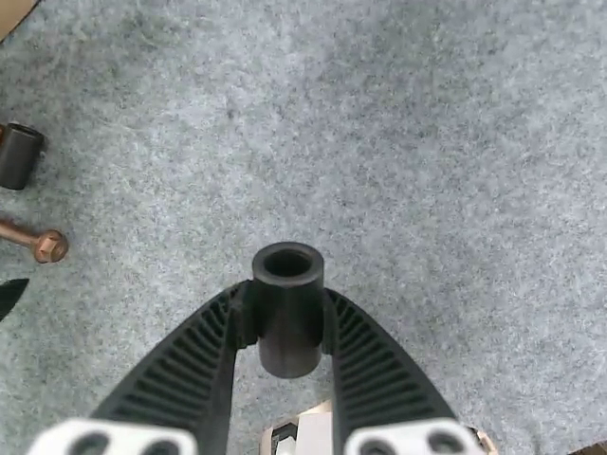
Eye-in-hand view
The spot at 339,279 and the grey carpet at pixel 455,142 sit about 10.2 cm from each other.
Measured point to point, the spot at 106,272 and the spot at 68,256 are 2.5 cm apart.
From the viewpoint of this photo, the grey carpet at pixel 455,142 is 23.9 cm away.
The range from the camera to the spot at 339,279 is 25.4 cm.
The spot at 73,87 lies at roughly 24.7 cm from the camera.
